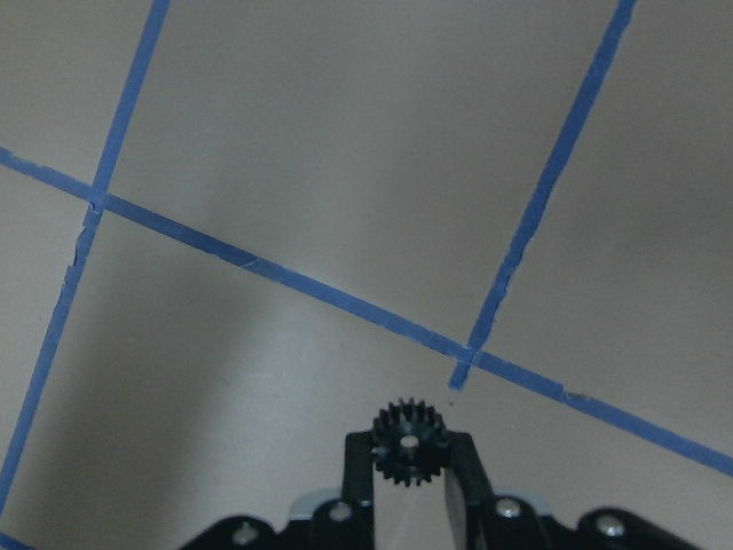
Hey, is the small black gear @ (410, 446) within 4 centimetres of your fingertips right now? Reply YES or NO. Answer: YES
